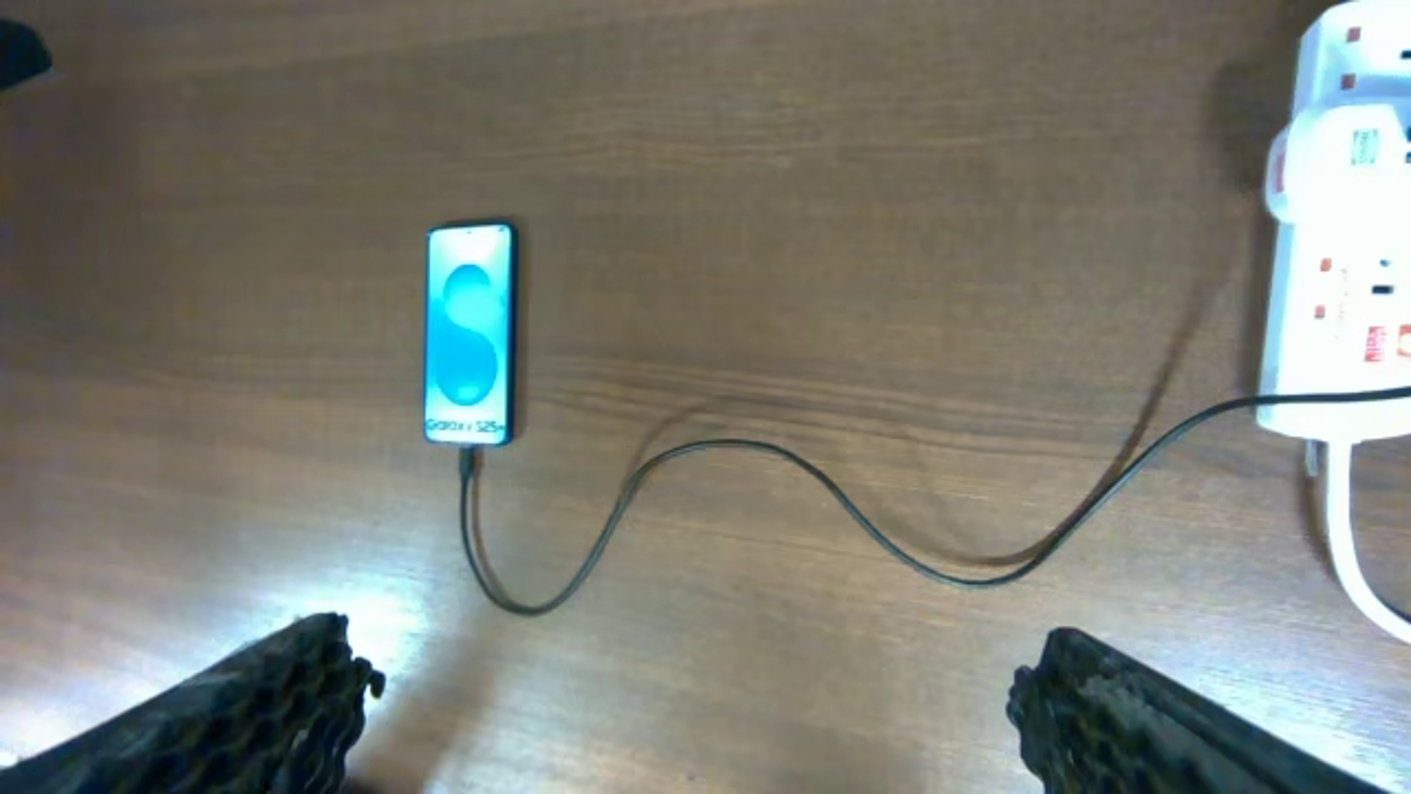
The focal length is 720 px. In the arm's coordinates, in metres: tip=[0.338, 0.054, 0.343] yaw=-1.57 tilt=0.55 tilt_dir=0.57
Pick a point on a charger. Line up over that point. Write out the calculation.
Charger: pixel (1339, 153)
Where the gripper would land: (886, 471)
Gap right in the image ≈ 0.197 m
Gap up in the image ≈ 0.150 m
Image right, in the arm's axes = (cos(yaw), sin(yaw)) = (cos(-1.57), sin(-1.57)) = (0.001, -1.000)
Image up, in the arm's axes = (-sin(yaw), cos(yaw)) = (1.000, 0.001)
Move = gap right × image right + gap up × image up = 0.197 × (0.001, -1.000) + 0.150 × (1.000, 0.001) = (0.150, -0.197) m
Goal = tip + move = (0.338, 0.054) + (0.150, -0.197) = (0.488, -0.143) m
Distance to move = √(0.150² + (-0.197)²) = 0.248 m
Lined up to begin with (within 0.02 m)? 0.248 ≥ 0.02, so no
